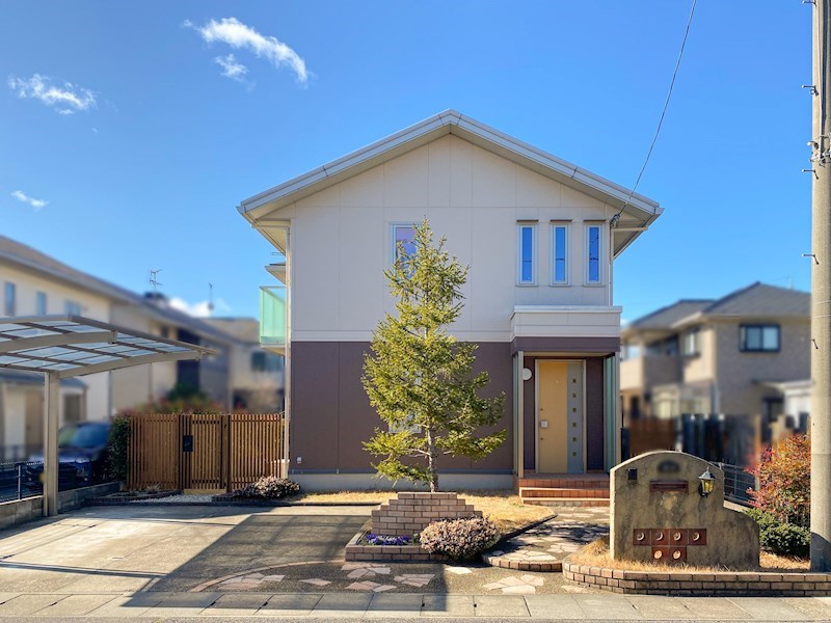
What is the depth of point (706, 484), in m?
8.547
